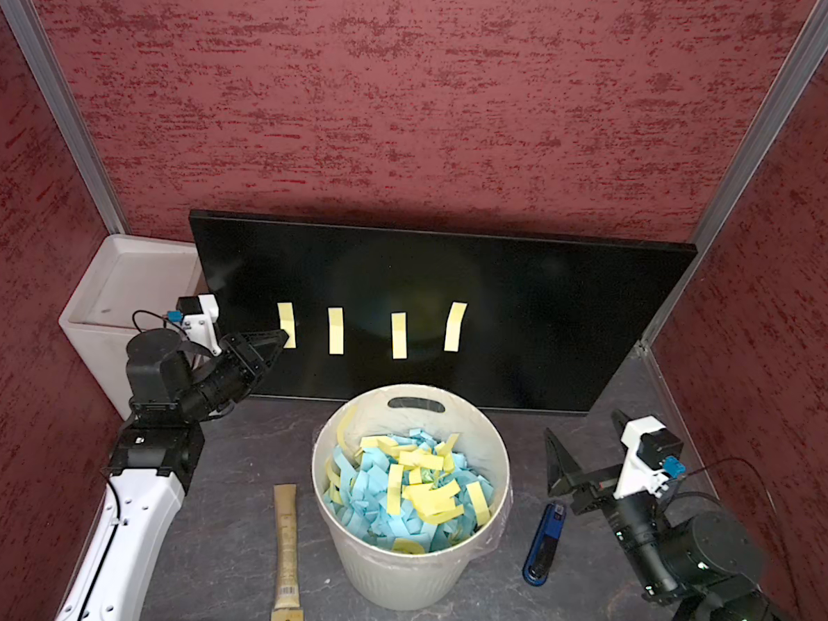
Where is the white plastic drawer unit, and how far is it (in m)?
(129, 289), 0.988 m
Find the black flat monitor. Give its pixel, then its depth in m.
(510, 316), 1.236 m
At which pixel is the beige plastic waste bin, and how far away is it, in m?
(392, 579), 0.687 m
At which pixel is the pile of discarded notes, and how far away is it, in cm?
(410, 491), 70.2 cm
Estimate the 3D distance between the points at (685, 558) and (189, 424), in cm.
52.1
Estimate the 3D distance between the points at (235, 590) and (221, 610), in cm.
3.5
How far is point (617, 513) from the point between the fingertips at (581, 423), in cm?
12.0
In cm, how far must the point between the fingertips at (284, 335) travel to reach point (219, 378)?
12.9
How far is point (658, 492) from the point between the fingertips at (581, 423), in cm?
13.1
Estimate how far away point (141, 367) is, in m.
0.52
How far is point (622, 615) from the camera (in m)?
0.82
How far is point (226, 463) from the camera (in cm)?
100.7
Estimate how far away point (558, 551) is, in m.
0.89
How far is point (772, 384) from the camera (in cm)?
87.5
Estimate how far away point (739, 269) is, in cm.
95.9
